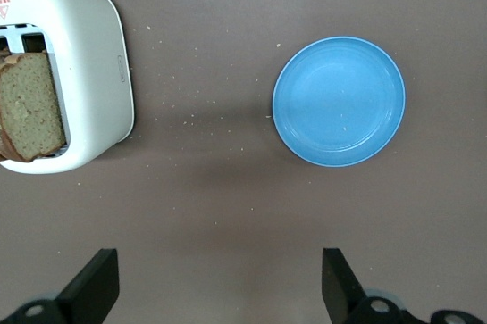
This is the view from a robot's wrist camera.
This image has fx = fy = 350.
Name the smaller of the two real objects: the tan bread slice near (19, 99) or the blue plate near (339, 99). The tan bread slice
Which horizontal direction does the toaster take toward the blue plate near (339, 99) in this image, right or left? Right
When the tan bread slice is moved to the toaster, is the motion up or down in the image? Up
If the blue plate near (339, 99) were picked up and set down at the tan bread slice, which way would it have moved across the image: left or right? Left
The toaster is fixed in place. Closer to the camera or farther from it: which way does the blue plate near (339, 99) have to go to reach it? Closer
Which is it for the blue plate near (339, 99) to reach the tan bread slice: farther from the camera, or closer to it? Closer
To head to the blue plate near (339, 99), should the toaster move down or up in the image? Down
